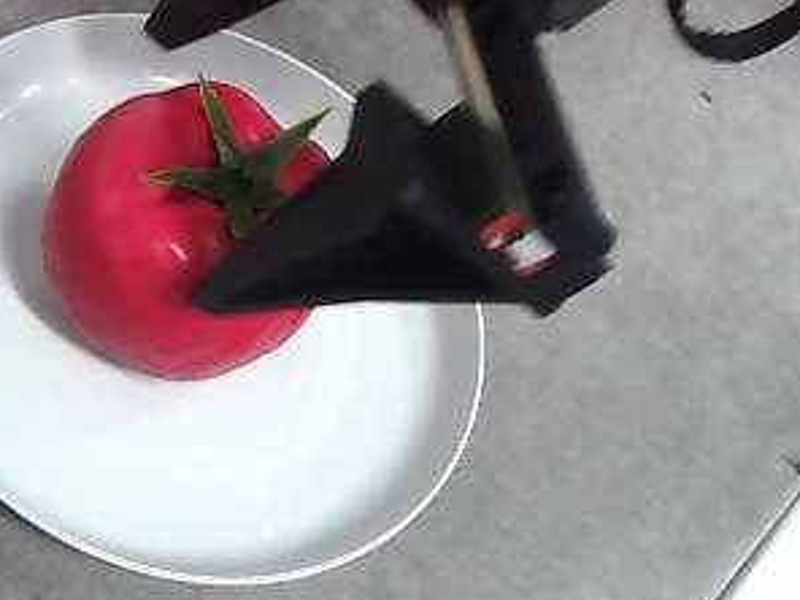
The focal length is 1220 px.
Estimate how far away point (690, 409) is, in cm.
44.1
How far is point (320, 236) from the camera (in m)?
0.279
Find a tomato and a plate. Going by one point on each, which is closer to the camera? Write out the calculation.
Tomato: at (136, 231), depth ≈ 32.0 cm
Plate: at (263, 474), depth ≈ 36.3 cm
Comparison: 32.0 < 36.3
Closer: tomato
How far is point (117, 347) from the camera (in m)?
0.341
